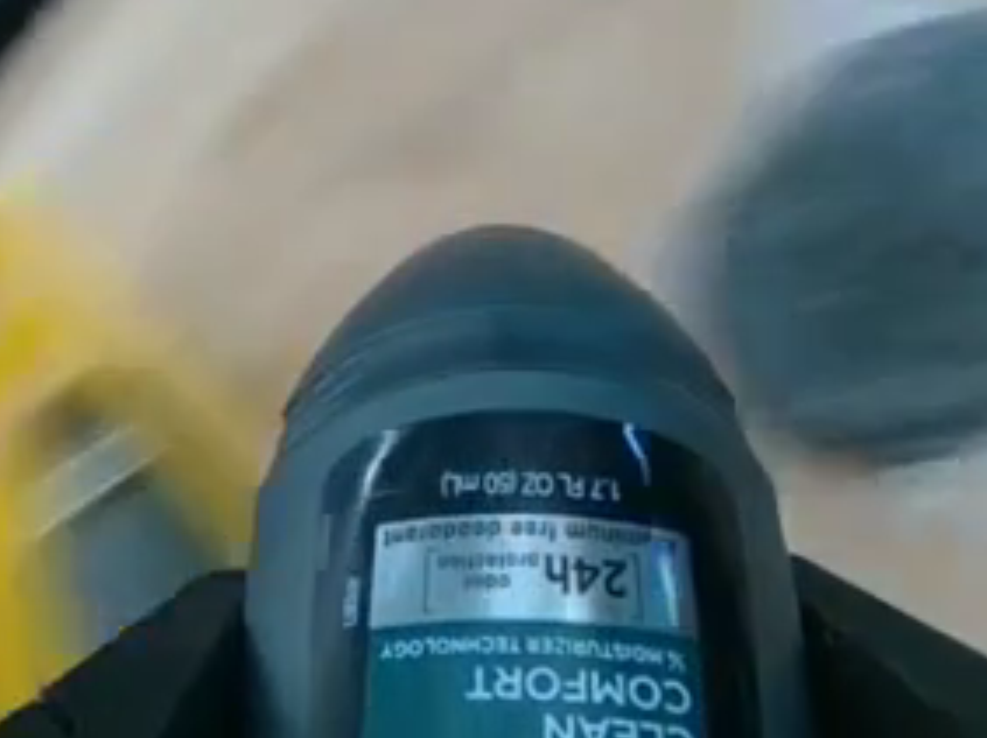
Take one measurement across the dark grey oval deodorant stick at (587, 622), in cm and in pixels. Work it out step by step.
Real size ~ 4.2 cm
Edge pixels: (246, 622), (799, 622)
Size in pixels = 799 - 246 = 553 px
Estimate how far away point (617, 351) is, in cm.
9.1
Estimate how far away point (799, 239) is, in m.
0.224
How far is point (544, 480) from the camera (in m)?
0.081
